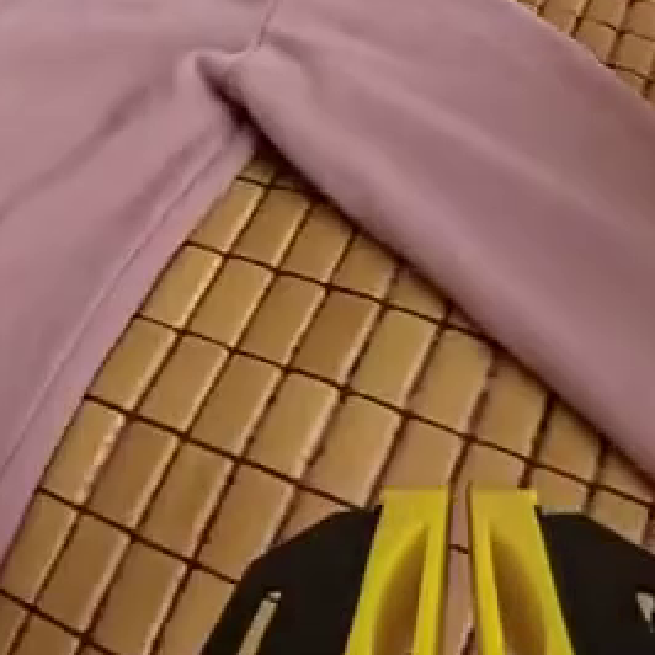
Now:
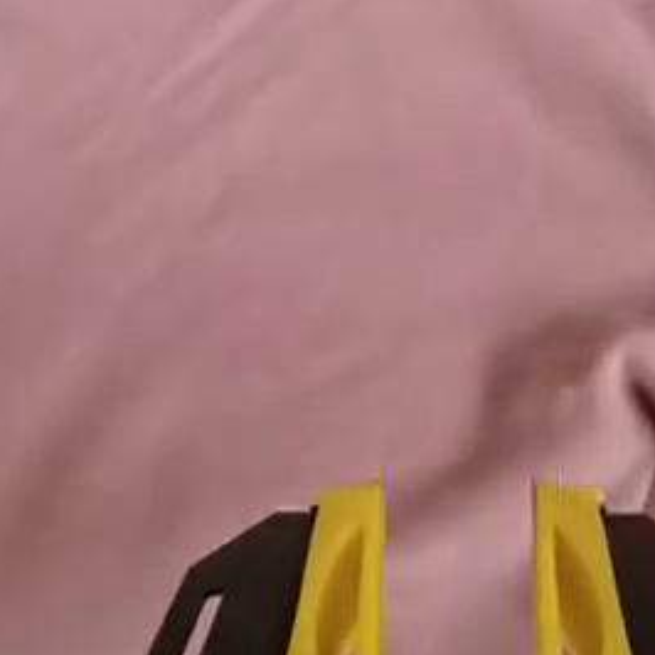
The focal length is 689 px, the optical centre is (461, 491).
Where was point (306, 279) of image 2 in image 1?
[7, 85]
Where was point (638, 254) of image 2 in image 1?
[224, 25]
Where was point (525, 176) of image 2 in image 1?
[156, 8]
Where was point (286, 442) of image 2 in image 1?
out of view
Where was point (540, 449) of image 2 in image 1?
[136, 118]
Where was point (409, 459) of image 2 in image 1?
[51, 148]
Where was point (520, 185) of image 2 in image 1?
[152, 13]
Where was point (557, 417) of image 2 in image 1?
[149, 99]
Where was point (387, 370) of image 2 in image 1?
[47, 112]
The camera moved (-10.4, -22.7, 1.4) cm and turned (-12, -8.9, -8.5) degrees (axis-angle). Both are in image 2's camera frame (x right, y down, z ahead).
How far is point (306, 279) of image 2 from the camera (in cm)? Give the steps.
In image 1: (7, 85)
Lens distortion: too large to triangulate
Depth ≈ 24.9 cm
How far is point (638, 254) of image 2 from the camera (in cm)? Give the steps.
In image 1: (224, 25)
Lens distortion: too large to triangulate
Depth ≈ 24.1 cm
